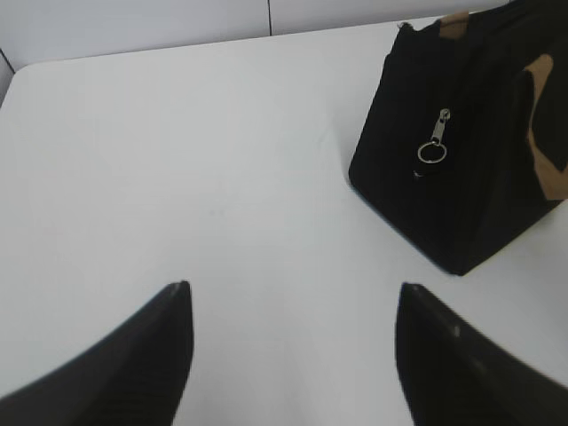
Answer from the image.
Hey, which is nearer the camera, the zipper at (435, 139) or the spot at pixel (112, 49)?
the zipper at (435, 139)
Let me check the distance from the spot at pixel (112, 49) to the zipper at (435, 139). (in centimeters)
approximately 52.9 centimeters
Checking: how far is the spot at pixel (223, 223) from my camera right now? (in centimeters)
approximately 47.3 centimeters
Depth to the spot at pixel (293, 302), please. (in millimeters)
approximately 411 millimeters
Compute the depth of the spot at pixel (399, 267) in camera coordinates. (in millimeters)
approximately 428 millimeters
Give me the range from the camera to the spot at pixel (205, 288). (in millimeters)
approximately 426 millimeters
